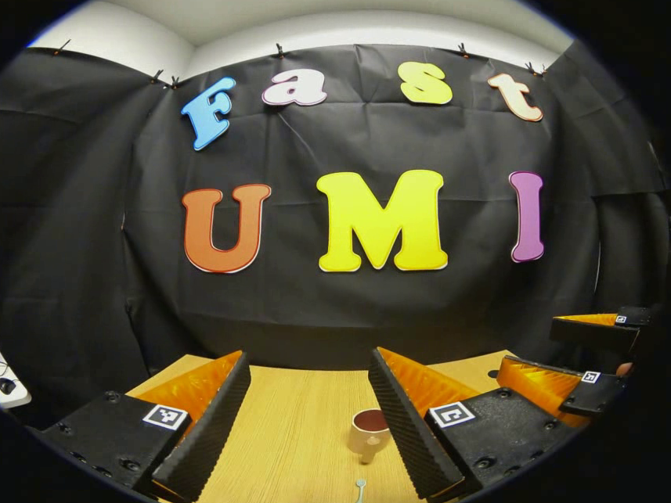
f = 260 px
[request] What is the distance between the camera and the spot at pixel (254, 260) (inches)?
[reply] I'd estimate 25.5 inches.
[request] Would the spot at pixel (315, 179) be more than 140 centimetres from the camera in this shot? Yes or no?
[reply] No.
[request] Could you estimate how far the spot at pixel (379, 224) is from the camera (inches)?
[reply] I'd estimate 24.6 inches.
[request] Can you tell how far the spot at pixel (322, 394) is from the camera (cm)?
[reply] Somewhere near 50.6 centimetres.
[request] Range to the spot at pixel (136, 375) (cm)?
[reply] Estimated at 54.6 centimetres.
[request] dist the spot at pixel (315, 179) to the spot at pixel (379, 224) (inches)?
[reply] About 8.4 inches, straight-line.
